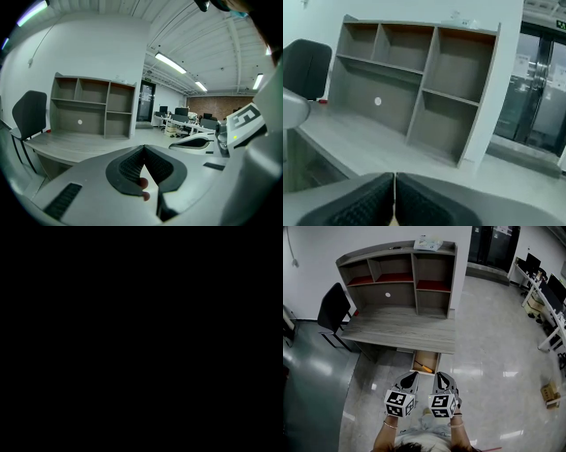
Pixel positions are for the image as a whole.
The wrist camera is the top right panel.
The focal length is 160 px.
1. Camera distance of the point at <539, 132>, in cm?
about 275 cm
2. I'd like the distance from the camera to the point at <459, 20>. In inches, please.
about 23 in
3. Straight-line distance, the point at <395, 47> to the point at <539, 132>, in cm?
about 316 cm
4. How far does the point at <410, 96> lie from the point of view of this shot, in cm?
about 82 cm
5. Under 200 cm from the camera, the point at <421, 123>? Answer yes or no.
yes
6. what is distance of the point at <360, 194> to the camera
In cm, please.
about 7 cm
